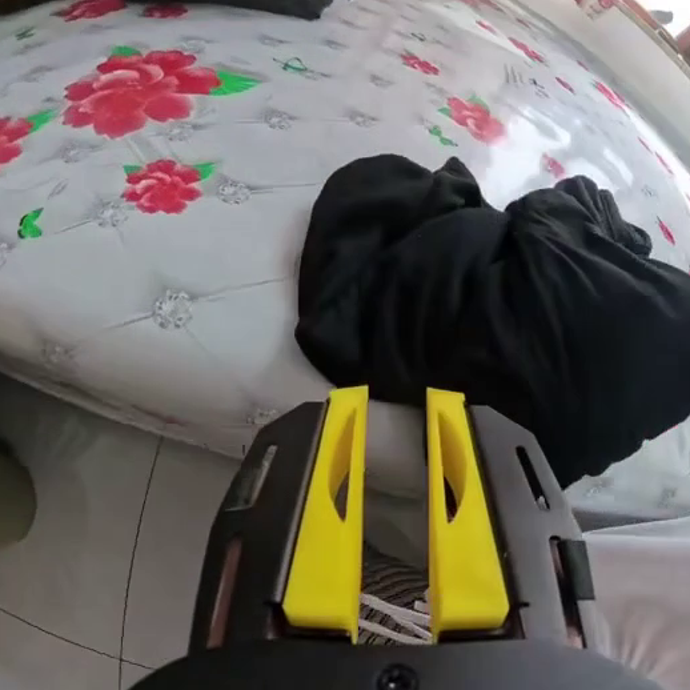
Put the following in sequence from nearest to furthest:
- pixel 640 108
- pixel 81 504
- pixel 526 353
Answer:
pixel 526 353, pixel 81 504, pixel 640 108

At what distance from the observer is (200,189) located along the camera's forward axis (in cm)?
36.3

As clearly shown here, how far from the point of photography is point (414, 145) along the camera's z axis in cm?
50.6

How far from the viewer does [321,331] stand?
1.026 feet

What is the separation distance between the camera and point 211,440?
34.9cm

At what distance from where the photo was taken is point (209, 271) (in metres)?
0.326

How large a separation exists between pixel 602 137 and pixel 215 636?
4.438ft

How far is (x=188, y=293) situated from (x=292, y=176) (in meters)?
0.186

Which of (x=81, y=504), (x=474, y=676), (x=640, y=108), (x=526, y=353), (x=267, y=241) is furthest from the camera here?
(x=640, y=108)

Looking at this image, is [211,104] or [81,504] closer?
[211,104]

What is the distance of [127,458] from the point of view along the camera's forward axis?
0.950 m

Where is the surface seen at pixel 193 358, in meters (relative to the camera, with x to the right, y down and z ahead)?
(-0.124, 0.009, 0.297)

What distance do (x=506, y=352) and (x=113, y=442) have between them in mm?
1079

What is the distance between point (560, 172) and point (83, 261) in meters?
0.797

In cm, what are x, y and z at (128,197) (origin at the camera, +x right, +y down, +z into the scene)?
(-21.8, -14.9, 33.4)

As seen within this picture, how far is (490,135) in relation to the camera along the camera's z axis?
23.75 inches

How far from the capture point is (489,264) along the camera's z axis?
326mm

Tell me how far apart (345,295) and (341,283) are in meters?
0.011

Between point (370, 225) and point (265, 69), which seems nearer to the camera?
point (370, 225)

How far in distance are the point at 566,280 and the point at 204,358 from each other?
1.010ft

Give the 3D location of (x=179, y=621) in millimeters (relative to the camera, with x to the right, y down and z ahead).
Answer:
(-488, 721, 799)

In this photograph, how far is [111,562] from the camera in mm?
819

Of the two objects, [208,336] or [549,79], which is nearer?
[208,336]
